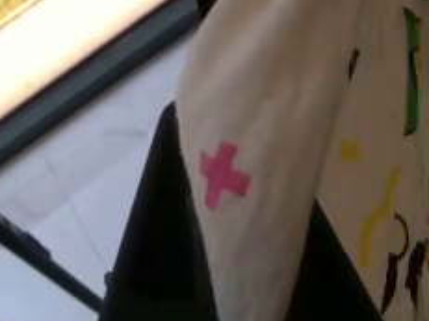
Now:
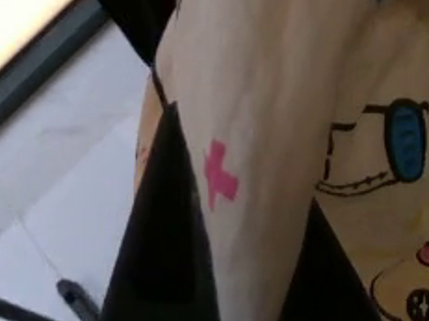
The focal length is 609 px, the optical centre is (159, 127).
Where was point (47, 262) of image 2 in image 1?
[90, 245]
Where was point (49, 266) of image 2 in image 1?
[92, 249]
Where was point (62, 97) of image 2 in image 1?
[124, 99]
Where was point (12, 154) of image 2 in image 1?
[70, 147]
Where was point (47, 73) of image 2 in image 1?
[113, 75]
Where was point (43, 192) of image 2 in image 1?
[97, 186]
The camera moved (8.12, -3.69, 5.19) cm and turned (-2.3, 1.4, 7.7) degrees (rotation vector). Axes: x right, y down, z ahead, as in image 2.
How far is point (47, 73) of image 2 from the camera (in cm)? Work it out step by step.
In image 1: (113, 75)
Lens distortion: small
Corrected for the turn = (113, 75) rotated by (2.3, -1.4, -7.7) degrees = (90, 58)
Parallax in x = 90 - 47 = 43 px
Pixels from centre = 90 - 159 = -69 px
Depth = (focal length × move right - pixels from centre × move ahead) / parallax = (609 × 8.12 - (-69) × 5.19) / 43 = (4945.08 - (-358.11)) / 43 = 5303.19 / 43 = 123.3 cm
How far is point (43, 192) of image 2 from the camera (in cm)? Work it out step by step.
In image 1: (97, 186)
Lens distortion: small
Corrected for the turn = (97, 186) rotated by (2.3, -1.4, -7.7) degrees = (89, 170)
Parallax in x = 89 - 43 = 46 px
Pixels from centre = 89 - 159 = -70 px
Depth = (focal length × move right - pixels from centre × move ahead) / parallax = (609 × 8.12 - (-70) × 5.19) / 46 = (4945.08 - (-363.3)) / 46 = 5308.38 / 46 = 115.4 cm
